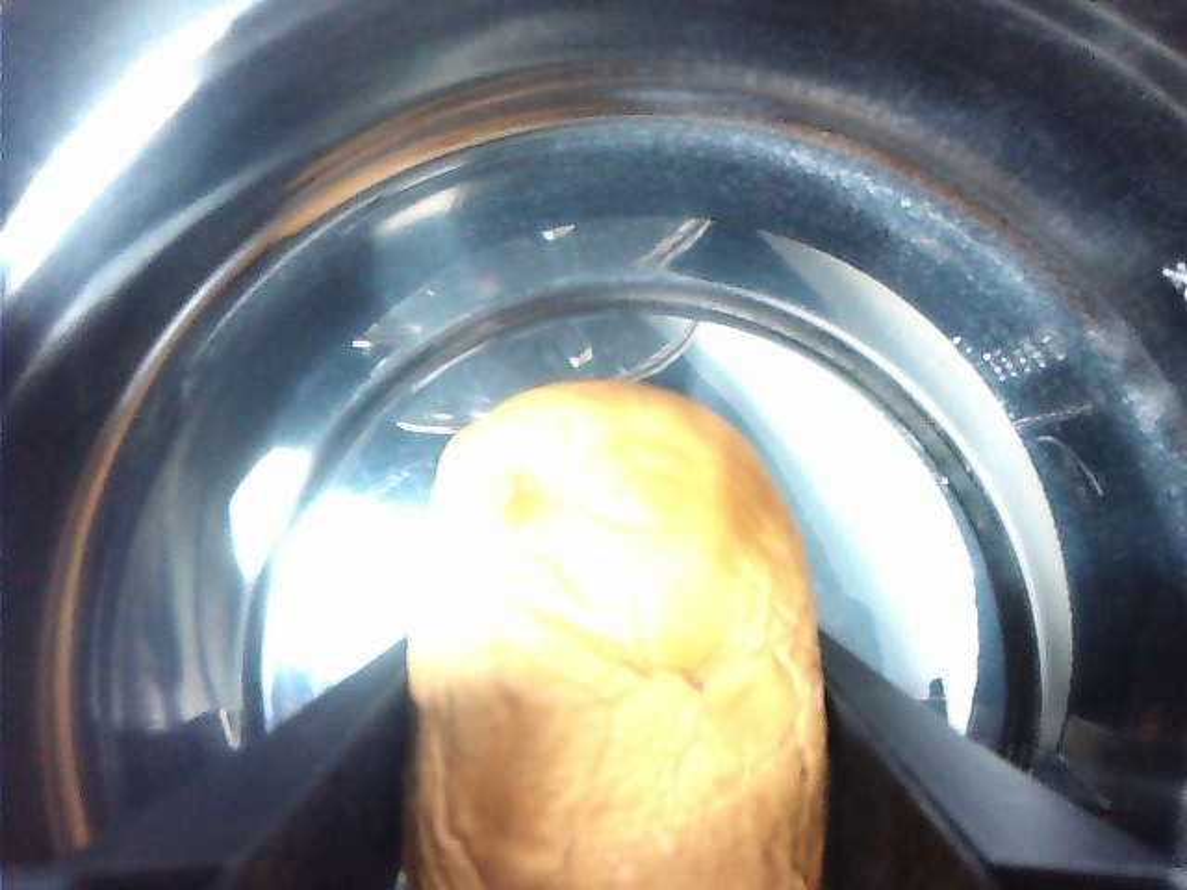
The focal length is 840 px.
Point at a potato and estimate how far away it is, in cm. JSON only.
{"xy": [616, 662], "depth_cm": 8.5}
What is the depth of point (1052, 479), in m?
0.134
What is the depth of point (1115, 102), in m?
0.101
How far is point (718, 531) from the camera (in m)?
0.091
